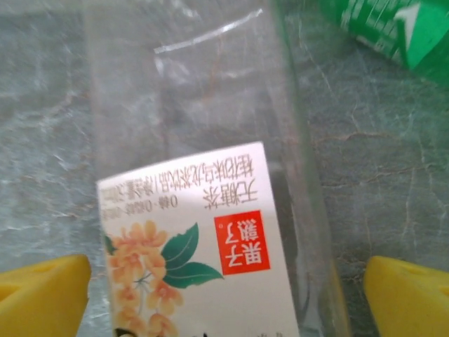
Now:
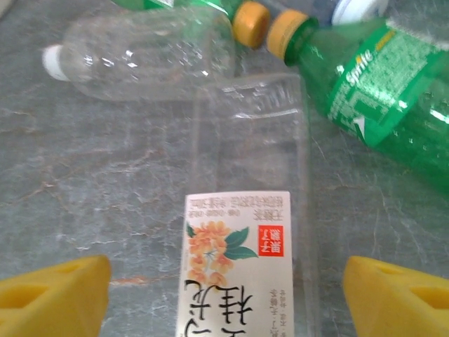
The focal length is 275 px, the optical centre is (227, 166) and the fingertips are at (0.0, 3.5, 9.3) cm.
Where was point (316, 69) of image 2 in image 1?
out of view
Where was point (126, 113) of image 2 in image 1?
[33, 36]
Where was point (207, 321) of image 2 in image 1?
out of view
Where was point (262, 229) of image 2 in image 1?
[223, 223]
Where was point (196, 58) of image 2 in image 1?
out of view
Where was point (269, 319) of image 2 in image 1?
out of view
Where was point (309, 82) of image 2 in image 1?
out of view
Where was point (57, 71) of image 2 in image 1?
out of view
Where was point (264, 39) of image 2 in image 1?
out of view
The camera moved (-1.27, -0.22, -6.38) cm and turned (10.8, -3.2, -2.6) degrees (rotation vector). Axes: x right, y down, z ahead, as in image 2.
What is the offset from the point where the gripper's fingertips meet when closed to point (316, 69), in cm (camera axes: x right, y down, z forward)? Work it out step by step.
Same point in image 1: out of view, so can't triangulate
Estimated depth ≈ 15.7 cm
Right of the camera = (x - centre x) * depth / focal length = (316 - 227) * 15.7 / 275 = 5.1 cm
Down from the camera = (y - centre y) * depth / focal length = (69 - 166) * 15.7 / 275 = -5.5 cm
Offset = (right, down, depth) - fingertips = (5.1, -5.5, 15.7) - (0.0, 3.5, 9.3) = (5.1, -9.0, 6.4) cm
Is that point where the fingertips would close? no
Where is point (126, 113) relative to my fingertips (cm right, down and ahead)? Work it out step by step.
Same point in image 1: (33, 36)
Lens distortion: small
Corrected for the turn = (33, 36) rotated by (-10.8, 3.2, 2.6) degrees = (71, 91)
Shift in x = 71 - 126 = -55 px
Pixels from centre = 71 - 227 = -156 px
Depth = (focal length * move right - pixels from centre * move ahead) / shift = (275 * (-1.27) - (-156) * (-6.38)) / (-55) = (-349.25 - 995.28) / (-55) = -1344.53 / (-55) = 24.4 cm
Right of the camera = (x - centre x) * depth / focal length = (126 - 227) * 24.4 / 275 = -9.0 cm
Down from the camera = (y - centre y) * depth / focal length = (113 - 166) * 24.4 / 275 = -4.7 cm
Offset = (right, down, depth) - fingertips = (-9.0, -4.7, 24.4) - (0.0, 3.5, 9.3) = (-9.0, -8.2, 15.1) cm
Is that point where the fingertips would close? no
